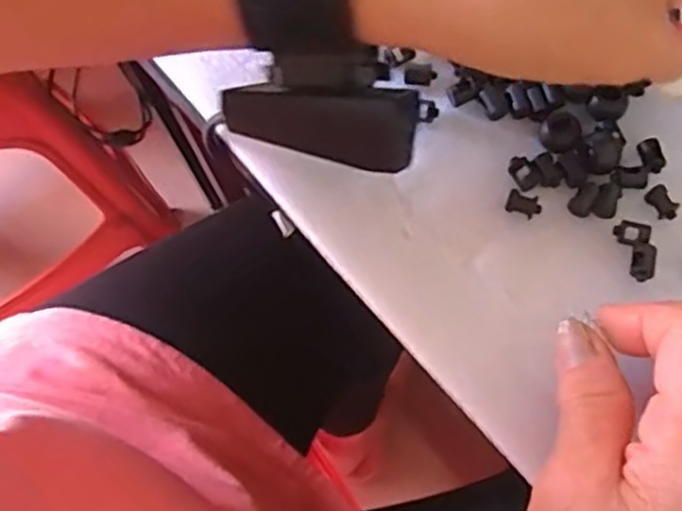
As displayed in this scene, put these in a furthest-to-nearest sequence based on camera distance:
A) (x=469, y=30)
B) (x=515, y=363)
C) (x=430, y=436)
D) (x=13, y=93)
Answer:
(x=430, y=436) > (x=13, y=93) > (x=515, y=363) > (x=469, y=30)

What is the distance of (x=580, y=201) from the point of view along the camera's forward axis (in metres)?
0.289

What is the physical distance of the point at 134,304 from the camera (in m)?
0.544

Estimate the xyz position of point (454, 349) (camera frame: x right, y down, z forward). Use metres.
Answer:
(0.045, 0.036, 0.279)

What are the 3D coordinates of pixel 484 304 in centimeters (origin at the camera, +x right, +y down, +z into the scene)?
(5.7, 2.0, 28.4)

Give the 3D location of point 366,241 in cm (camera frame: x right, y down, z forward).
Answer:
(1.1, -0.6, 30.2)

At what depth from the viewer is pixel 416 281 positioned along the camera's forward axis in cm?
29.4

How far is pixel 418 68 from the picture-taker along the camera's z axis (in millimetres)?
322

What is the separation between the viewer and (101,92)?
1.200m

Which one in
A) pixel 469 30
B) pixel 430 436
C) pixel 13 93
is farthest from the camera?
pixel 430 436

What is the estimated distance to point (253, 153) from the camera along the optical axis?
0.319m

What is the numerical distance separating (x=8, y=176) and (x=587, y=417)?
113.6cm

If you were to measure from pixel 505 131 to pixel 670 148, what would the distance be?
0.071 meters

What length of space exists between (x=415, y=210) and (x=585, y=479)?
139mm

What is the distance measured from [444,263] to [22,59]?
6.71 inches

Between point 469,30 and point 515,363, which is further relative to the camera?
point 515,363

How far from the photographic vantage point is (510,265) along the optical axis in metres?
0.289

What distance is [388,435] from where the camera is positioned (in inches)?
37.91

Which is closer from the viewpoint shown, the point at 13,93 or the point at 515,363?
the point at 515,363

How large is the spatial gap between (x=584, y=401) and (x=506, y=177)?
112mm

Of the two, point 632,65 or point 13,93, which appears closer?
point 632,65

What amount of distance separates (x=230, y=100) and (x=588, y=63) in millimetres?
130

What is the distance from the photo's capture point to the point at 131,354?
0.459 m
